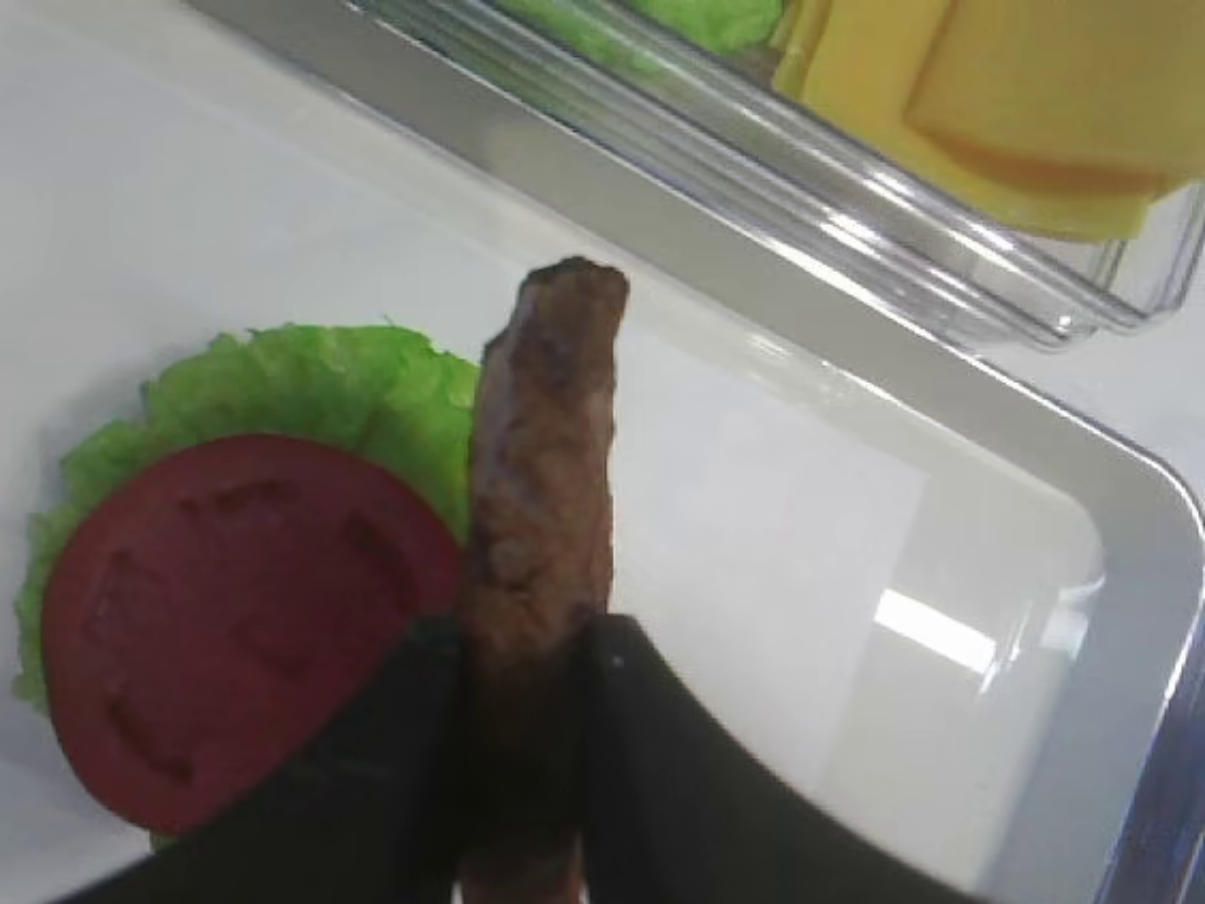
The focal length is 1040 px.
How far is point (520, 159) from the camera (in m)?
0.248
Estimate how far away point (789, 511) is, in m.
0.267
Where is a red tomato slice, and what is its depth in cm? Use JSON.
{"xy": [238, 588], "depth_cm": 20.6}
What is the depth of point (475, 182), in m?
0.255
